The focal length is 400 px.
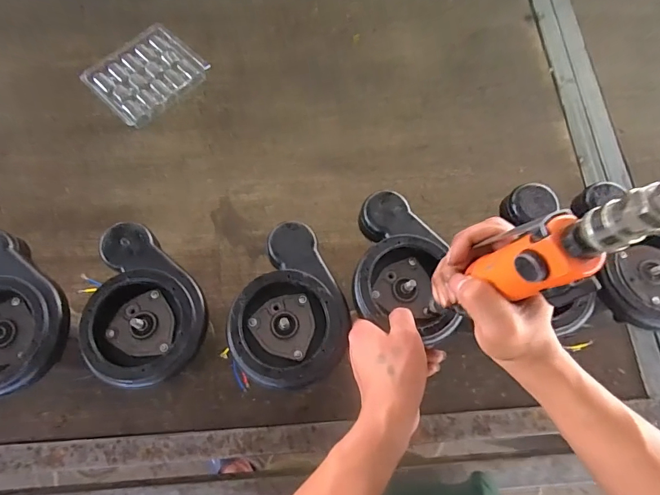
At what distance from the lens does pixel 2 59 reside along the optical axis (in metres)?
0.724

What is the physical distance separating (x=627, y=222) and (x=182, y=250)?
55.5cm

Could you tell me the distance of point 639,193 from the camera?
0.597 ft

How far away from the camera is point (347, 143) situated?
0.696 m

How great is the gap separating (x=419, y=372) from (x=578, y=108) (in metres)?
0.650

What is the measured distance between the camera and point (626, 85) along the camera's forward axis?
0.762 metres

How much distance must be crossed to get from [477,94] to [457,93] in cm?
3.5

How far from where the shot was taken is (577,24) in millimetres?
815

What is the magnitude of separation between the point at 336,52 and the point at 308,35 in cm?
6.8

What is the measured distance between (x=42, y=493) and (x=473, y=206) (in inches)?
28.72

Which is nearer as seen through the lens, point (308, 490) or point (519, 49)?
point (308, 490)

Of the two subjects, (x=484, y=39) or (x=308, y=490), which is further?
(x=484, y=39)

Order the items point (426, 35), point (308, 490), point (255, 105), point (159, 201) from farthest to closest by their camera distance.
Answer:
1. point (426, 35)
2. point (255, 105)
3. point (159, 201)
4. point (308, 490)

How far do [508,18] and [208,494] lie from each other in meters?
0.968

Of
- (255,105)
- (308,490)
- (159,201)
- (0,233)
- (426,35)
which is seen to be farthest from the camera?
(426,35)

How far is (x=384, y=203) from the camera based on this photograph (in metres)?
0.450

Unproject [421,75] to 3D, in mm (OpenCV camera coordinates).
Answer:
(167, -317, 748)

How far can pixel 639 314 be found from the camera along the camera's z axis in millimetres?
429

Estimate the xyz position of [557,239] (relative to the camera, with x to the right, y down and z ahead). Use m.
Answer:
(0.125, -0.004, 0.227)

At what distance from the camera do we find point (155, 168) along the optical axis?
65.7cm

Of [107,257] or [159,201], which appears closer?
[107,257]

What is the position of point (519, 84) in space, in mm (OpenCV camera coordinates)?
(342, -295, 739)

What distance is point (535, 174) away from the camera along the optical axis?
69.9cm
